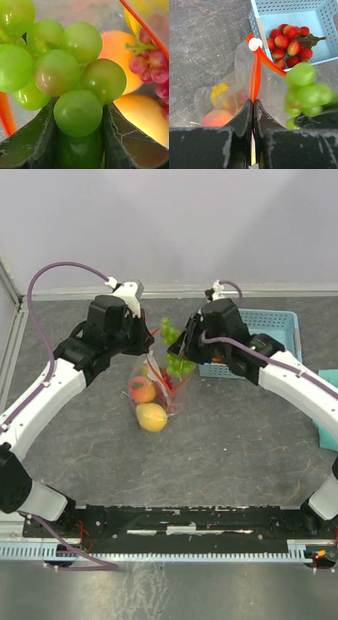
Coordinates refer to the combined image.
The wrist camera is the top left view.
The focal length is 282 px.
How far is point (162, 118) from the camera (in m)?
0.33
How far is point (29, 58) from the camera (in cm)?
11.3
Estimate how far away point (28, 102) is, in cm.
12.1
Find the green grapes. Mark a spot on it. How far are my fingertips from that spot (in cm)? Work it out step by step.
Where the fingertips would meet: pixel (80, 99), depth ≈ 14.9 cm
Green grapes: pixel (40, 63), depth ≈ 11.2 cm
Ahead = object depth - fingertip depth = 11.2 - 14.9 = -3.7 cm
Right of the fingertips ≈ -1.5 cm
Down from the fingertips ≈ -1.9 cm
Total distance = √(ahead² + right² + down²) = √((-3.7)² + (-1.5)² + (-1.9)²) = 4.4 cm
